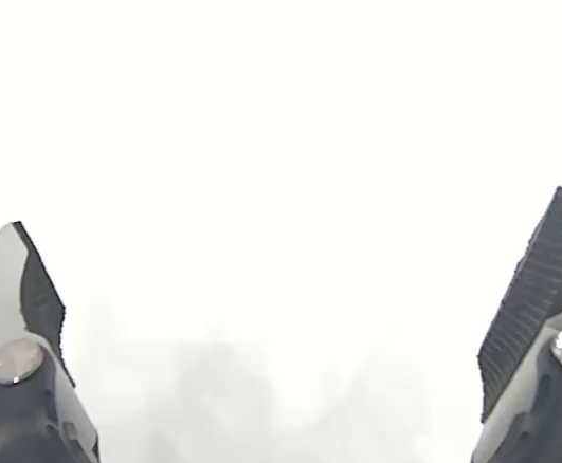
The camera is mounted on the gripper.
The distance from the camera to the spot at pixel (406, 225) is 0.231 meters.
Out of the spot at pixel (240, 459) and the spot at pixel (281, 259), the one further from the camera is the spot at pixel (281, 259).
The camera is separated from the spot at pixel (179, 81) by 0.252 meters.
